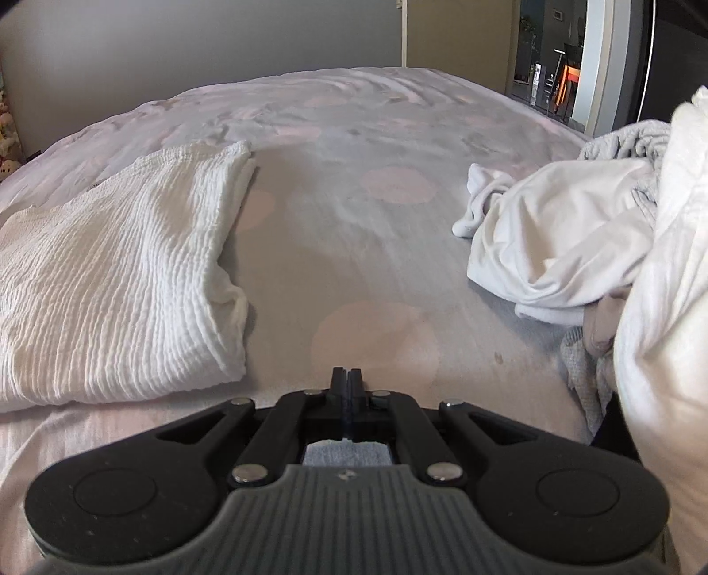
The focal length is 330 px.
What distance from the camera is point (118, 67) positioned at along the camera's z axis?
1.113 m

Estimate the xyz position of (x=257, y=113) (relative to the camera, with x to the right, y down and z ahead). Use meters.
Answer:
(-0.160, -0.325, 0.500)

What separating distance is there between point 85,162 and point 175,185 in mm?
429

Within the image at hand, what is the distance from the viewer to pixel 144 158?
0.336 metres

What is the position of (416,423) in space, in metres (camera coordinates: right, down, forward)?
(0.017, 0.031, 0.078)

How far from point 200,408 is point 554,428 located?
18.3 centimetres

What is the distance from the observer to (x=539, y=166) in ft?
1.143

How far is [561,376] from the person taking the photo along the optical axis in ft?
0.521

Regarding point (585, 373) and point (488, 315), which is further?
point (488, 315)

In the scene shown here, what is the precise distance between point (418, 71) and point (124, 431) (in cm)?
108.9

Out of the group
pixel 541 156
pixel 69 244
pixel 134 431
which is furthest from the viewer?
pixel 541 156

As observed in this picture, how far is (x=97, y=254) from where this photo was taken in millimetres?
223

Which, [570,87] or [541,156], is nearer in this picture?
[541,156]

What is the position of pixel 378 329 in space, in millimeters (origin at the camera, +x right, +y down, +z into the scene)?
(17, 18, 188)

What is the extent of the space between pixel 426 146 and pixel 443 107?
0.216 meters

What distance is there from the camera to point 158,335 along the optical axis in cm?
16.0

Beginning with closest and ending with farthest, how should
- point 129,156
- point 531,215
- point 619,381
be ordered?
point 619,381
point 531,215
point 129,156

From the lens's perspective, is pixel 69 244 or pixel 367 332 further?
pixel 69 244

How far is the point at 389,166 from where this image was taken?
32.4 centimetres

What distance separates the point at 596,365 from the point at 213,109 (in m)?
0.746

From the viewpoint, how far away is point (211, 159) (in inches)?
13.12

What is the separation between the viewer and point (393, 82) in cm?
64.1

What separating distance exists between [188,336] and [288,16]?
5.868 ft
